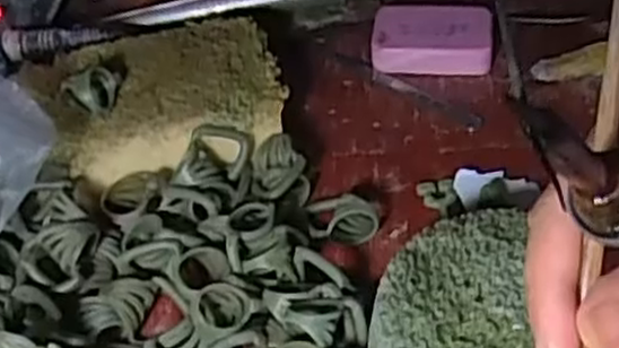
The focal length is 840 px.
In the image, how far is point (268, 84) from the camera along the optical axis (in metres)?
0.442

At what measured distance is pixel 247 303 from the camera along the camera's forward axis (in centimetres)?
36.2

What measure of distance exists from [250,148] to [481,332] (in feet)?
0.556

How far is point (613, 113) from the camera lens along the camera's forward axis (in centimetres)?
23.1

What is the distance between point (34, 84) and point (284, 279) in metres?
0.188

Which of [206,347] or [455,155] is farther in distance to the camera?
[455,155]

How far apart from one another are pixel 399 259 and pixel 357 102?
167 millimetres

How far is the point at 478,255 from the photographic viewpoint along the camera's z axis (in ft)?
1.117

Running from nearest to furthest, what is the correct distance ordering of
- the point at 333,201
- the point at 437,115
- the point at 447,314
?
1. the point at 447,314
2. the point at 333,201
3. the point at 437,115

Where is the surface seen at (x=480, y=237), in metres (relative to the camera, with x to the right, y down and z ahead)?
(0.073, 0.027, 0.348)

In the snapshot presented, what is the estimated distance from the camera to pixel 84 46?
48.0 centimetres

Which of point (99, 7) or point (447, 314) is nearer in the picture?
point (447, 314)

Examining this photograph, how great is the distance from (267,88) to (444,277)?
155 mm

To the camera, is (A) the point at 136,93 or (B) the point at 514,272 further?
(A) the point at 136,93

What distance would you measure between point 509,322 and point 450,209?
0.112 metres

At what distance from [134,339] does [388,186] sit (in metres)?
0.149

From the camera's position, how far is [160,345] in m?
0.357

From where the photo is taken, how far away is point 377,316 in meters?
0.333

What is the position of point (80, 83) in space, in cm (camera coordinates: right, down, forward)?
(-11.0, -4.4, 41.9)

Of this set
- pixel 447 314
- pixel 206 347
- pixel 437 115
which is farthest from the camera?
pixel 437 115

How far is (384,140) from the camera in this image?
46.4 cm

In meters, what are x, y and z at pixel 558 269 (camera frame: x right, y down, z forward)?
(0.070, 0.027, 0.228)

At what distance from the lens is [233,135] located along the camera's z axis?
16.83 inches
